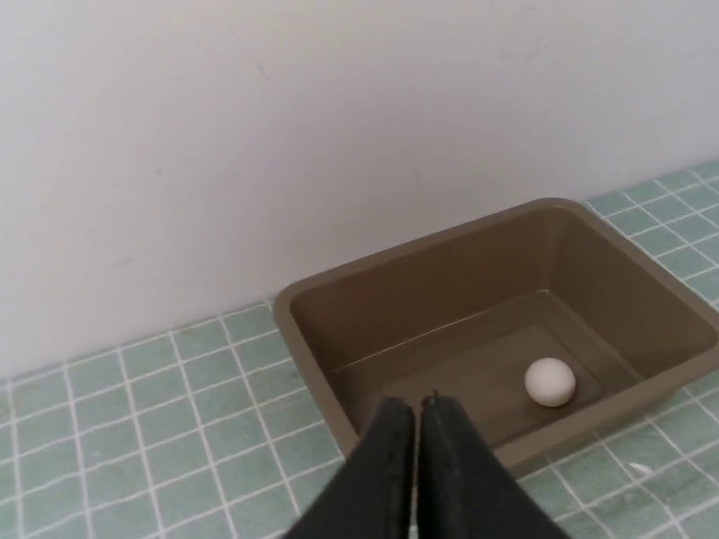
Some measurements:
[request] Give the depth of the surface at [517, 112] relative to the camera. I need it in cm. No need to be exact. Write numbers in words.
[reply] Sixty-seven centimetres.
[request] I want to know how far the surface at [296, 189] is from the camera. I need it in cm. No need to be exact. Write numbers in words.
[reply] Sixty-one centimetres.
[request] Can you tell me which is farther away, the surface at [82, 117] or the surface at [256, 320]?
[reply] The surface at [256, 320].
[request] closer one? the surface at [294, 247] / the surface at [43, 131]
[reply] The surface at [43, 131].
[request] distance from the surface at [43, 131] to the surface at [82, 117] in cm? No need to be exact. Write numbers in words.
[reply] Three centimetres.
